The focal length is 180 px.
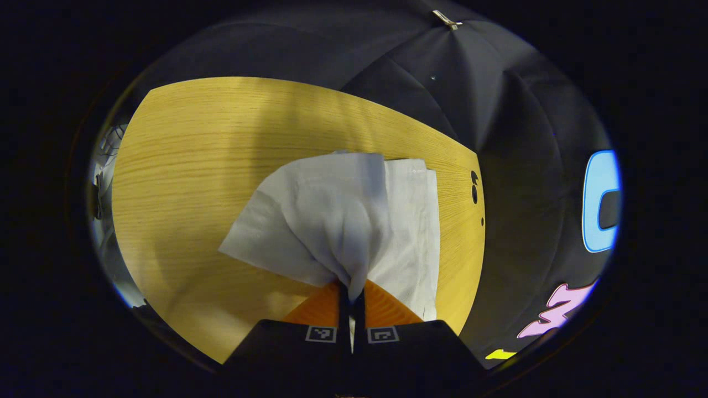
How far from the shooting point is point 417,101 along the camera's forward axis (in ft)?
1.569

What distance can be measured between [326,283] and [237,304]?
0.239 ft

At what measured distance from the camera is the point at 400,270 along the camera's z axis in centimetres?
17.6

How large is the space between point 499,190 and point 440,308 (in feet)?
1.455

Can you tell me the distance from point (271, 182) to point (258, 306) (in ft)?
0.346

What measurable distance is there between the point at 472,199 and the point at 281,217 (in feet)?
1.508

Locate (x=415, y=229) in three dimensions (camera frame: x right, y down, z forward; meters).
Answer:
(0.075, 0.038, 0.202)

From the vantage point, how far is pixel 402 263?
179 mm

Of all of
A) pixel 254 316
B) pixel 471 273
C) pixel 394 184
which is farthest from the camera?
pixel 471 273

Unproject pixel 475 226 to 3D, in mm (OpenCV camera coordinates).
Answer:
(336, 76, 401)

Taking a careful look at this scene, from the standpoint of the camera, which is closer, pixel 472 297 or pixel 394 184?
pixel 394 184

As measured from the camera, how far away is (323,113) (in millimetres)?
148

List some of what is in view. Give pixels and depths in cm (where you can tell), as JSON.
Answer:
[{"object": "yellow wood-grain table", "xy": [182, 165]}, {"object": "white woven-cotton trousers", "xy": [342, 221], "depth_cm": 13.0}]

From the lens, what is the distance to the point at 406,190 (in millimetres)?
200

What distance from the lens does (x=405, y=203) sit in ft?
0.637

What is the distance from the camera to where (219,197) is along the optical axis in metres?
0.091

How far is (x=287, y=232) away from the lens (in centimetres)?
11.5

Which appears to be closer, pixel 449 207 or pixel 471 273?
pixel 449 207
